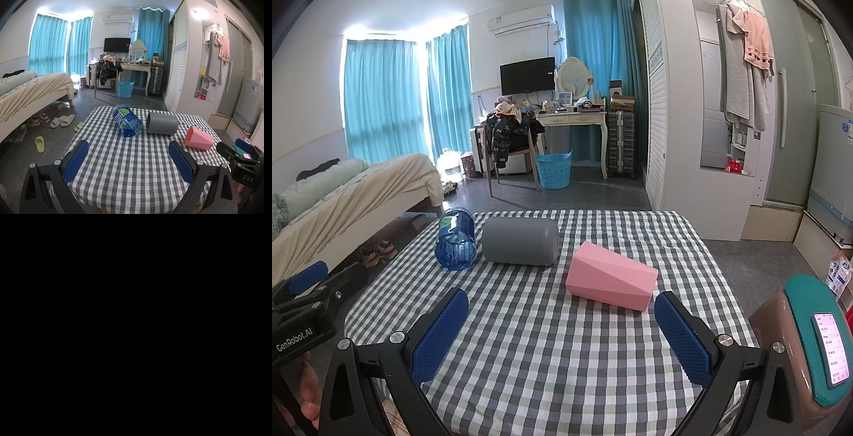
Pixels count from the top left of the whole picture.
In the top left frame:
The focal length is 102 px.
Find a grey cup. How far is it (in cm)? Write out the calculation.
Position in the image: (162, 123)
Opposite edges: (161, 134), (163, 113)
Size in pixels = sqrt((163 - 161)^2 + (134 - 113)^2) = 21 px
True size: about 7.1 cm
Depth = focal length * true size / size in pixels = 102 * 7.1 / 21 = 34.5 cm
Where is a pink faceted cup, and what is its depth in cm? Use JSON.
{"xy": [198, 137], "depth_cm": 25.1}
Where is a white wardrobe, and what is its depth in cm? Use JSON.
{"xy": [180, 66], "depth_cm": 123.8}
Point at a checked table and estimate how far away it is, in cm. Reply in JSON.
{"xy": [132, 164], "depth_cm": 22.4}
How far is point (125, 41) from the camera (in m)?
2.198
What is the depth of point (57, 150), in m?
0.749
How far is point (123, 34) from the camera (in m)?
2.156
